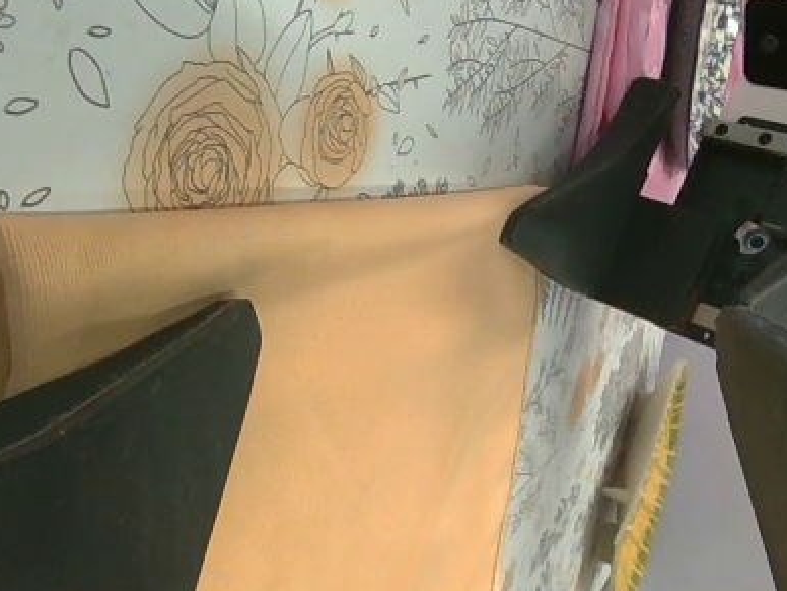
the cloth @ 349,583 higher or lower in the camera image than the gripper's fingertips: lower
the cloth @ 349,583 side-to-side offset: left by 37 mm
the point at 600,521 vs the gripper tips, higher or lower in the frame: lower
